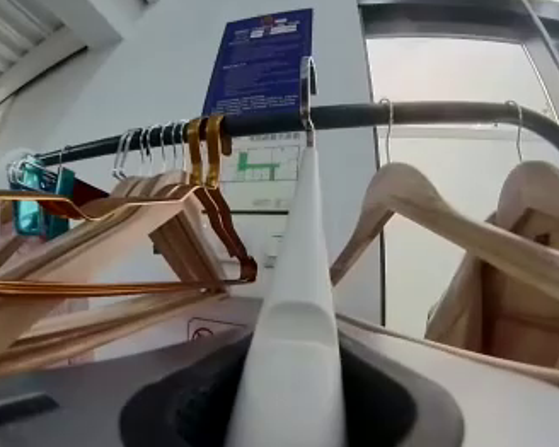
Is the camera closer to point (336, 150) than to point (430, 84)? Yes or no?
yes
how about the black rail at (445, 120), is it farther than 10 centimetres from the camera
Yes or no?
yes
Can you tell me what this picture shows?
It shows a close, low view of a clothes rail with wooden, copper-coloured and white hangers on it, in front of a pale wall with a blue sign and a window.
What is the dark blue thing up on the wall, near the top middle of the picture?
It's a dark blue poster or sign with lines of pale text on it.
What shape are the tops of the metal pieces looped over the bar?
They are curved like hooks.
